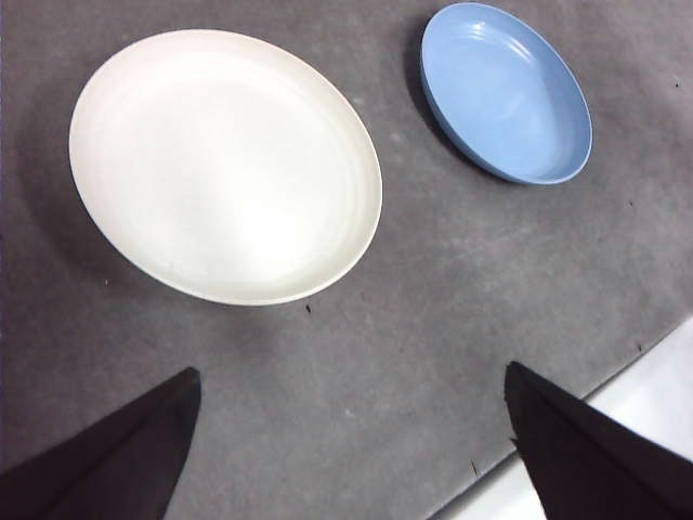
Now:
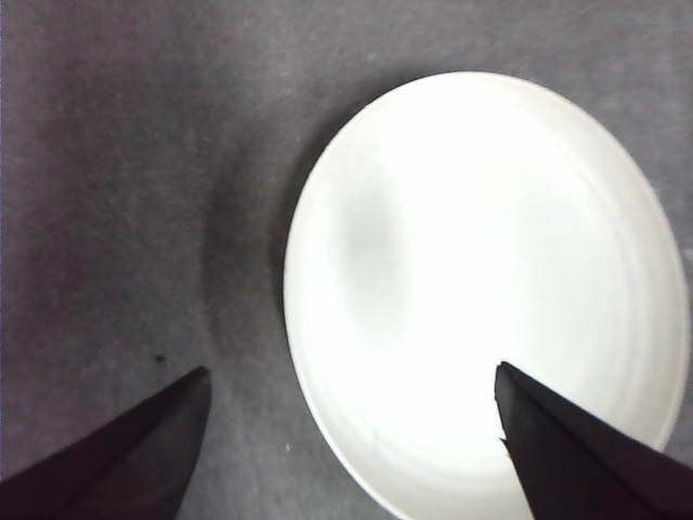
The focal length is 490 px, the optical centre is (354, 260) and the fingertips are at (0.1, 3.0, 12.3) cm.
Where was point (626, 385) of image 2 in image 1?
[354, 216]
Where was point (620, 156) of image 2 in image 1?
[320, 78]
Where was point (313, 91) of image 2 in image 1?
[84, 62]
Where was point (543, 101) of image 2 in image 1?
[257, 47]
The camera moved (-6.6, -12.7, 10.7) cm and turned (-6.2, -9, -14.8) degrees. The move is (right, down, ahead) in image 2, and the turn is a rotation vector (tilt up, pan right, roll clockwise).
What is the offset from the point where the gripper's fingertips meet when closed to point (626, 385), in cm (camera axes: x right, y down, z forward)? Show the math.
Match in image 1: (354, 216)
Lens distortion: small
Without the rotation = (354, 216) rotated by (6.2, 9, 14.8) degrees = (450, 173)
Parallax in y = 173 - 385 = -212 px
Pixels from centre = 173 - 260 = -87 px
Depth = (focal length * move down - pixels from centre * move ahead) / parallax = (490 * (-12.7) - (-87) * 10.7) / (-212) = (-6223 - (-930.9)) / (-212) = -5292.1 / (-212) = 25.0 cm
Right of the camera: about 13.7 cm
Down from the camera: about 6.3 cm
Offset = (right, down, depth) - fingertips = (13.7, 6.3, 25.0) - (0.1, 3.0, 12.3) = (13.6, 3.3, 12.7) cm
Between the fingers? no
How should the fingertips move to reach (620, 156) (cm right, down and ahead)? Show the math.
Match in image 1: (320, 78)
Lens distortion: small
Without the rotation = (320, 78) rotated by (6.2, 9, 14.8) degrees = (454, 21)
Parallax in x = 454 - 620 = -166 px
Pixels from centre = 454 - 354 = 100 px
Depth = (focal length * move right - pixels from centre * move ahead) / parallax = (490 * (-6.6) - 100 * 10.7) / (-166) = (-3234 - 1070) / (-166) = -4304 / (-166) = 25.9 cm
Right of the camera: about 13.9 cm
Down from the camera: about -5.5 cm
Offset = (right, down, depth) - fingertips = (13.9, -5.5, 25.9) - (0.1, 3.0, 12.3) = (13.8, -8.5, 13.6) cm
Between the fingers? no
